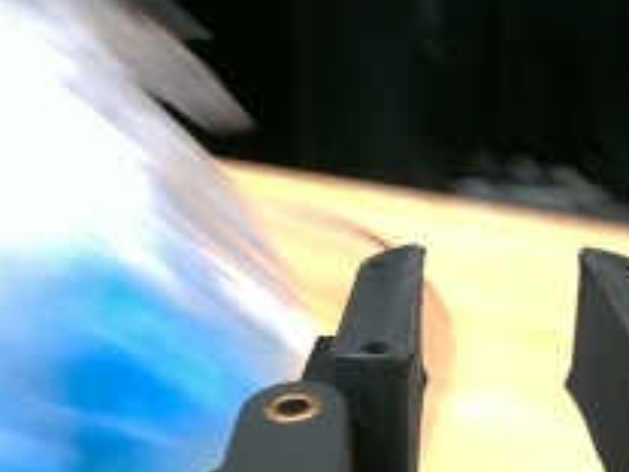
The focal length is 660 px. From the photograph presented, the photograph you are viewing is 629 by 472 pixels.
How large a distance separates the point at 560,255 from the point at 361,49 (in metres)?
1.146

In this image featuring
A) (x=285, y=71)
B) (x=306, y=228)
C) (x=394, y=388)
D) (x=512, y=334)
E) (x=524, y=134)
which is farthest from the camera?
(x=524, y=134)

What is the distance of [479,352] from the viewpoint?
0.398 metres

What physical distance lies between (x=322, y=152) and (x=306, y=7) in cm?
34.1

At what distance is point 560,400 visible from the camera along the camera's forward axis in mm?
351

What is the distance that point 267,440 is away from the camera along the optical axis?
0.067 meters

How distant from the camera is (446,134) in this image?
1946mm

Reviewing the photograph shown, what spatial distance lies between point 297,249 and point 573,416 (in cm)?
26.4

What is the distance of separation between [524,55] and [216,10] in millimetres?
1075

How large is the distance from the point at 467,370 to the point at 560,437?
0.073m

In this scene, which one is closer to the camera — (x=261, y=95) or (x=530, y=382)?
(x=530, y=382)

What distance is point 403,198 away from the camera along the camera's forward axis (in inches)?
23.90

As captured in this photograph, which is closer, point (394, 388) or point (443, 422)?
point (394, 388)

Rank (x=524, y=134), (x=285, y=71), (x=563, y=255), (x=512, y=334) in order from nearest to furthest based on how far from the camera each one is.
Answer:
(x=512, y=334) → (x=563, y=255) → (x=285, y=71) → (x=524, y=134)

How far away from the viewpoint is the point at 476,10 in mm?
1995

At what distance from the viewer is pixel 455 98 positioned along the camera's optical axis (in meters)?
1.957

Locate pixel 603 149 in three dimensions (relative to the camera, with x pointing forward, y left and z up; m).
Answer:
(1.984, -0.920, 0.280)

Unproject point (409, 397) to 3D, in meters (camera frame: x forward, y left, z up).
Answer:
(0.076, -0.011, -0.019)

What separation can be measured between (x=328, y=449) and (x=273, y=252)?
473mm

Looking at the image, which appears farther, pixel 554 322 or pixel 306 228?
pixel 306 228

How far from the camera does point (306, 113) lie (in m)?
1.637

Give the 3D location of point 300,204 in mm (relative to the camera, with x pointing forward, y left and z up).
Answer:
(612, 10, 29)

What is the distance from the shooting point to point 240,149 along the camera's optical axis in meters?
1.665
